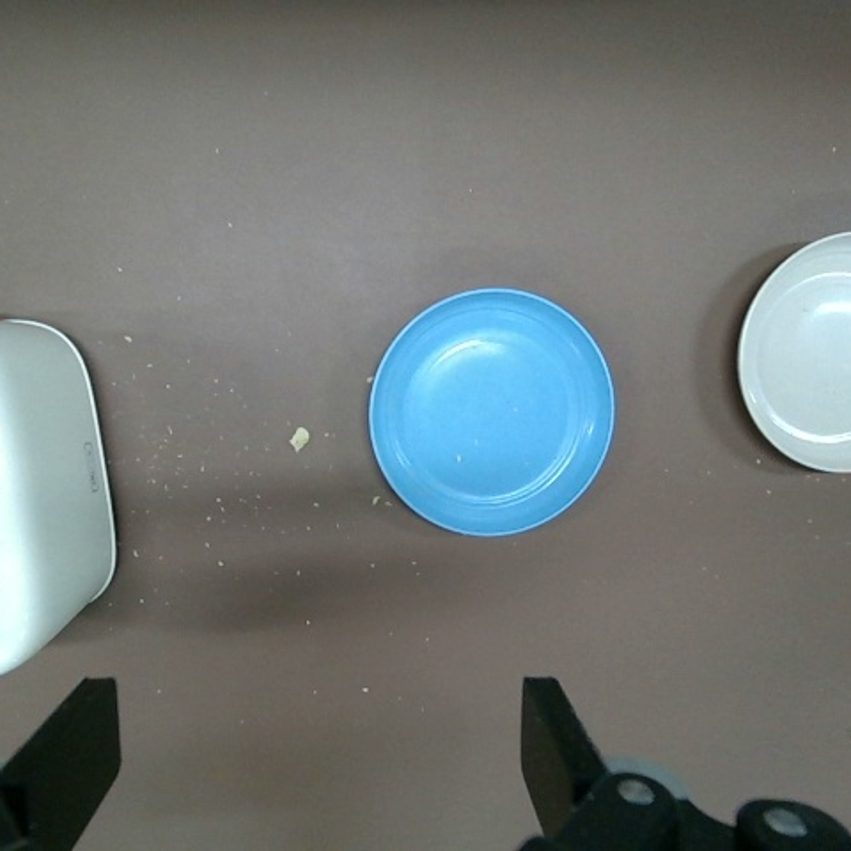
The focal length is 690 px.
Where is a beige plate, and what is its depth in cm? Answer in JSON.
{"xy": [843, 351], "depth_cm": 57.1}
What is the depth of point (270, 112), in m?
0.531
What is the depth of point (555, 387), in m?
0.560
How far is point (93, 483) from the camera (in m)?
0.513
